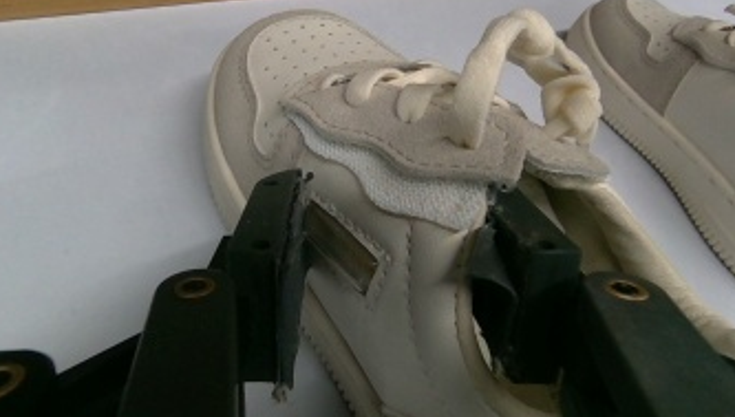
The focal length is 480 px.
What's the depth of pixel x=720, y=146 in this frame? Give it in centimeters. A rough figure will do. Roughly 19 cm.
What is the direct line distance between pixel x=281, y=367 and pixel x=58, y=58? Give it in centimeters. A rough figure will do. I'd say 14 cm.
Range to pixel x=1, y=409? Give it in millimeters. The camera is 52 mm from pixel x=1, y=409.
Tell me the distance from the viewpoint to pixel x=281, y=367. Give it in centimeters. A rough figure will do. Roughly 8 cm.
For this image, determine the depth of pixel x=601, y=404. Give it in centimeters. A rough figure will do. Its depth is about 6 cm.
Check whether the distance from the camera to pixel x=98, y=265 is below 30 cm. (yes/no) yes
